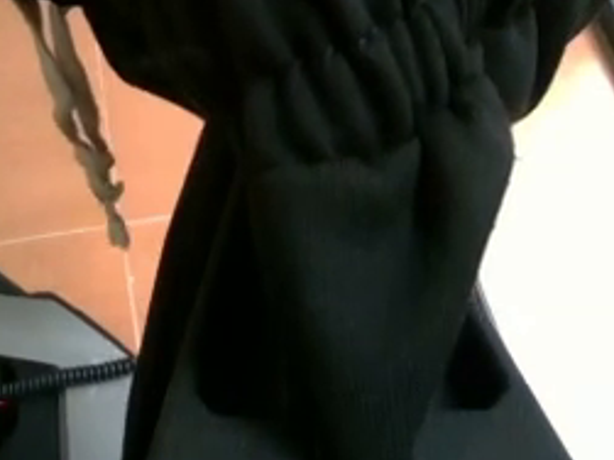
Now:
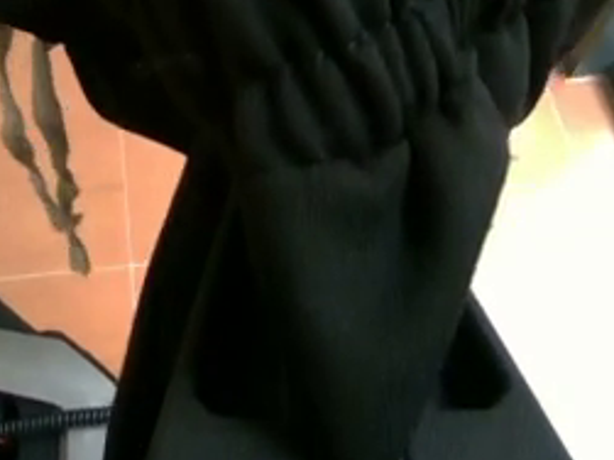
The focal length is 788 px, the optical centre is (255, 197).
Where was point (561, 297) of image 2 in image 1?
[553, 230]
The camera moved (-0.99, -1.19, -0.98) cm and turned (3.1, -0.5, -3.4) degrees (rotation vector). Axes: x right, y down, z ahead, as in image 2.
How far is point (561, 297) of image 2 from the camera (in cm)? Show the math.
In image 1: (553, 230)
Lens distortion: small
Without the rotation = (553, 230) rotated by (-3.1, 0.5, 3.4) degrees = (558, 291)
Shift in y = 291 − 297 = -6 px, too small to triangulate
Estimated depth ≈ 135.4 cm
